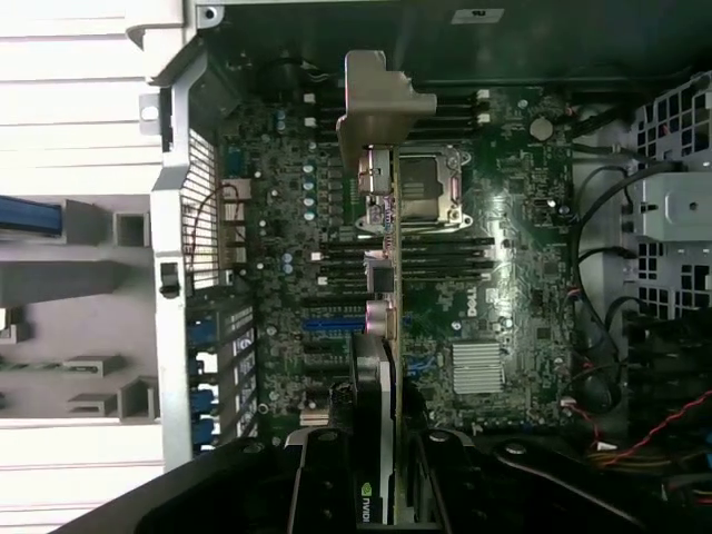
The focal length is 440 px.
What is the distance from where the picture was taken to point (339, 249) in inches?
15.19

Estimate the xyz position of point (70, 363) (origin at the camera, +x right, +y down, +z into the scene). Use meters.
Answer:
(-0.248, 0.079, 0.377)

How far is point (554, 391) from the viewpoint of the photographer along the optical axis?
15.47 inches

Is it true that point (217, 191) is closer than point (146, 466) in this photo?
Yes

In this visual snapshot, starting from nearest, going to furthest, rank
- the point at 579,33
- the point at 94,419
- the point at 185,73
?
the point at 185,73 < the point at 579,33 < the point at 94,419

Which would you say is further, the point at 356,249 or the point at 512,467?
the point at 356,249

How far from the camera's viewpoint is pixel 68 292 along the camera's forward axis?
33.7 centimetres

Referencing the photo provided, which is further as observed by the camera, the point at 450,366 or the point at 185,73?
the point at 450,366

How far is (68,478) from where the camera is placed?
0.411 m

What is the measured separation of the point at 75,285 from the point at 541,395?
15.99 inches

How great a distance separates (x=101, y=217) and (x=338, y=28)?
275 mm

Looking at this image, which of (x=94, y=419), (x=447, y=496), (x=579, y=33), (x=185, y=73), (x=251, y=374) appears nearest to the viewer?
(x=447, y=496)

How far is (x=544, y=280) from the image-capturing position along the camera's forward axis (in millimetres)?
390

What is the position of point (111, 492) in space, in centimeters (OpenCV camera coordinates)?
(-23.1, 20.9, 41.0)

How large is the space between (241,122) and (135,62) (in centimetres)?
12.3

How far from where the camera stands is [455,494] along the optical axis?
80mm

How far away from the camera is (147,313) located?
1.327 feet

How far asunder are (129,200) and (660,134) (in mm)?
469

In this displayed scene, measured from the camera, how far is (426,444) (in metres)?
0.103

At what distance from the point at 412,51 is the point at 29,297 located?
31.9 cm

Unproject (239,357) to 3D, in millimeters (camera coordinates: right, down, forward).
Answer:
(-89, 66, 336)

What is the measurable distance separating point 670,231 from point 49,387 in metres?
0.536

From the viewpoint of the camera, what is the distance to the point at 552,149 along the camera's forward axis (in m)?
0.387
